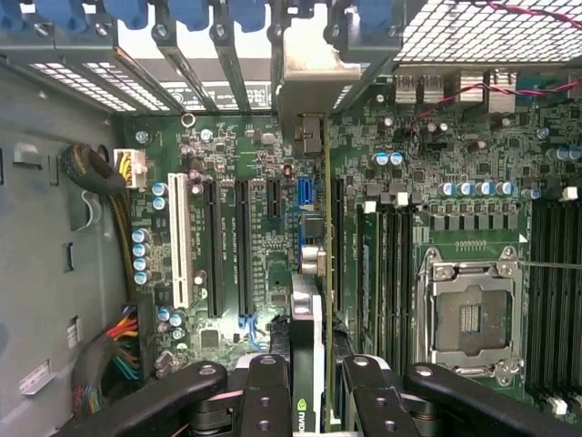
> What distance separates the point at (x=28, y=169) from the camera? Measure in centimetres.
15.0
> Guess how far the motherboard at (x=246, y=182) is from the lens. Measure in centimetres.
22.9
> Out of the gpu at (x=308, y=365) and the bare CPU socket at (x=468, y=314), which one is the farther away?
bare CPU socket
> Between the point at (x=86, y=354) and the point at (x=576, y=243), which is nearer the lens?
point at (x=86, y=354)
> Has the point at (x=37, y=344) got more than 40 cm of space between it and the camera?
no
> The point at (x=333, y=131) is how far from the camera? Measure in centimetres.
23.7
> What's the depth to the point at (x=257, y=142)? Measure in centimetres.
23.5
